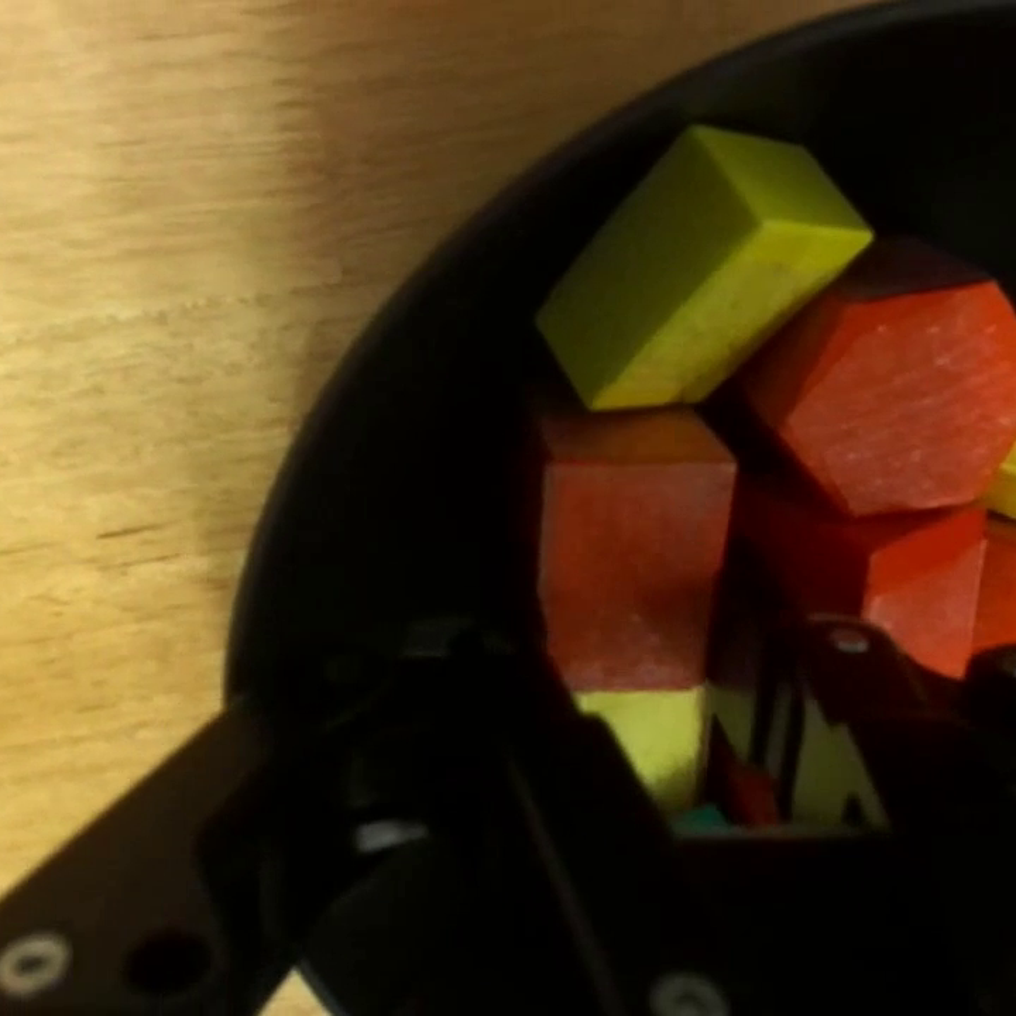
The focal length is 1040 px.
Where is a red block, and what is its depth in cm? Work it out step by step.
Position in the image: (638, 467)
Edge pixels: (635, 689), (638, 413)
Size in pixels = √((638 − 635)² + (689 − 413)²) = 276 px
Physical size ≈ 4.1 cm
Depth = focal length × physical size / size in pixels = 1040 × 4.1 / 276 = 15.4 cm
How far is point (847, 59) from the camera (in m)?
0.123
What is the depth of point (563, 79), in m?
0.160
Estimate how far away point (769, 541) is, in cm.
16.3
